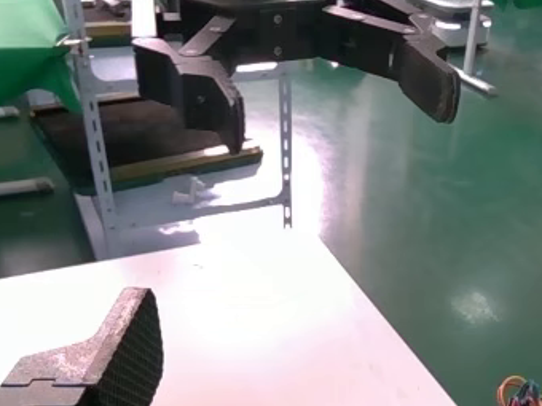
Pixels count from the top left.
[request] How far do you reckon the spot at (112, 378) is from the spot at (354, 195)?
a. 31 centimeters b. 121 centimeters c. 238 centimeters d. 61 centimeters
[reply] c.
[request] Could you estimate how far the spot at (375, 395) is from the camera?
a. 153 centimeters b. 599 centimeters c. 78 centimeters d. 303 centimeters
[reply] c.
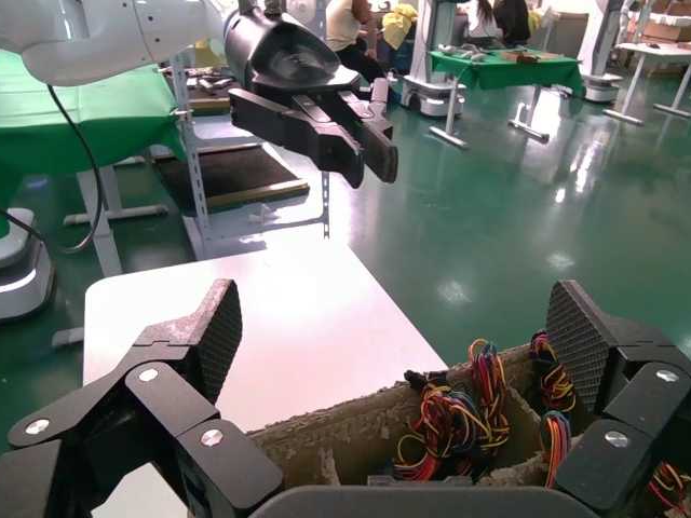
[request] How far do you reckon the spot at (600, 155) is from the spot at (481, 387)?
a. 1245 centimeters b. 809 centimeters c. 342 centimeters d. 526 centimeters
[reply] c.
[request] Could you estimate how far the spot at (597, 191) is from the camera?
a. 279 centimeters b. 431 centimeters
[reply] a.
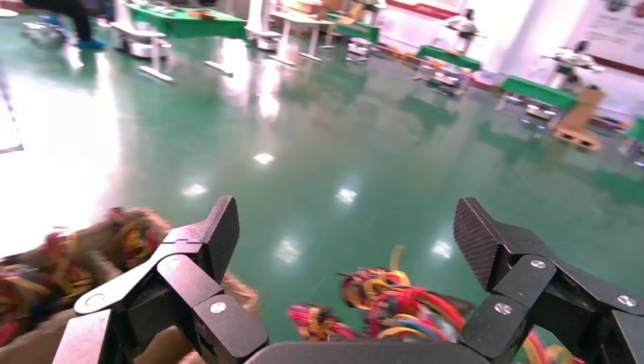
[request] How far do you reckon the spot at (140, 302) is from the spot at (33, 296)?
a. 198 centimeters b. 45 centimeters c. 21 centimeters d. 94 centimeters
[reply] b.
[request] Could you estimate how far the spot at (140, 302) is from the camera?
a. 9 centimeters b. 14 centimeters c. 5 centimeters
[reply] a.
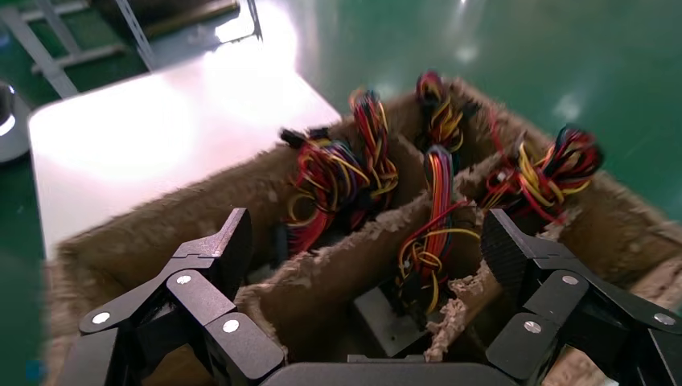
[request] How far do you reckon the spot at (129, 148) is from the spot at (173, 247)?
a. 50 centimeters b. 85 centimeters c. 147 centimeters d. 29 centimeters
[reply] a.
[request] Could you estimate how far the spot at (173, 247) is from the camera?
a. 14 centimeters b. 28 centimeters c. 59 centimeters d. 7 centimeters
[reply] b.
